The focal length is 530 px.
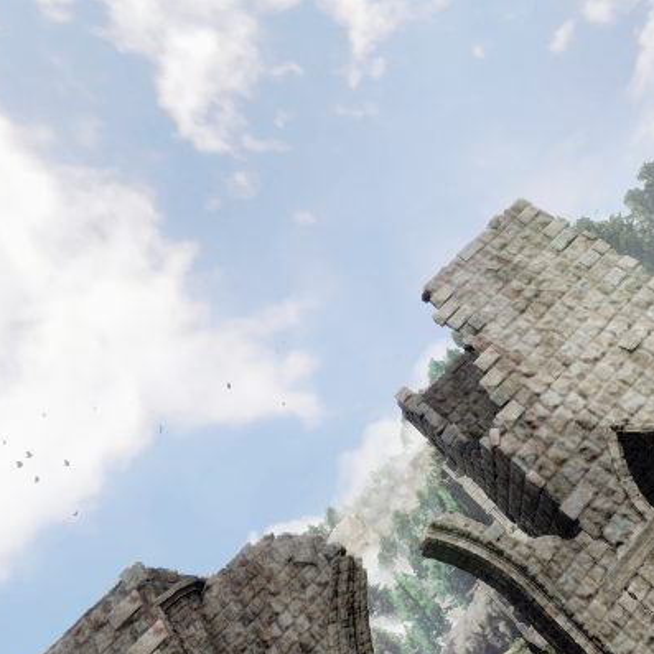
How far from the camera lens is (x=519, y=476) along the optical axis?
11.6 metres

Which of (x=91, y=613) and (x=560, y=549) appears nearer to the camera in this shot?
(x=560, y=549)

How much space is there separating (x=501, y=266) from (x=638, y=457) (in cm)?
753

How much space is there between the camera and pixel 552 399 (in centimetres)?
1156

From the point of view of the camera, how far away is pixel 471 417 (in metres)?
17.5

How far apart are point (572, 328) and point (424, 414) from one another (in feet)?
18.7

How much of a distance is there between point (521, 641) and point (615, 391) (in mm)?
34606

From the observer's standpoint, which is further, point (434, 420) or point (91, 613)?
point (434, 420)

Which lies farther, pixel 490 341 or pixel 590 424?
pixel 490 341

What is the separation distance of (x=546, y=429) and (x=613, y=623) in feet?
11.7

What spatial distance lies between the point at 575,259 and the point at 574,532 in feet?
21.3

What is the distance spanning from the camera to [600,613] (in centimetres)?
961

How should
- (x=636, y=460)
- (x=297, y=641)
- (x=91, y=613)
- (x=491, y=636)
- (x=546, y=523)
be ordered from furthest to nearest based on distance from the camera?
(x=491, y=636), (x=636, y=460), (x=546, y=523), (x=91, y=613), (x=297, y=641)

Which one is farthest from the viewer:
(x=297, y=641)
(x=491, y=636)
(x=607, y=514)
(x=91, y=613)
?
(x=491, y=636)

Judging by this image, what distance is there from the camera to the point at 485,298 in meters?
13.2

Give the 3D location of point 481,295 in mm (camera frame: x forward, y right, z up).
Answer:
(13300, 4064, 847)

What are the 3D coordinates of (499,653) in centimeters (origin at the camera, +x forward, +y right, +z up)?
(4636, 1496, -2735)

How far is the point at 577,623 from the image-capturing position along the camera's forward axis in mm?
9480

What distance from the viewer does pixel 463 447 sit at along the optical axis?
1497 cm

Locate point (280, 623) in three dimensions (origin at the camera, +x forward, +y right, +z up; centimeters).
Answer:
(1115, -81, -575)

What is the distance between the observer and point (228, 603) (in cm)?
1163

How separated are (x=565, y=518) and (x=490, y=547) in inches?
72.8

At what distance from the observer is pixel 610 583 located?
231 inches
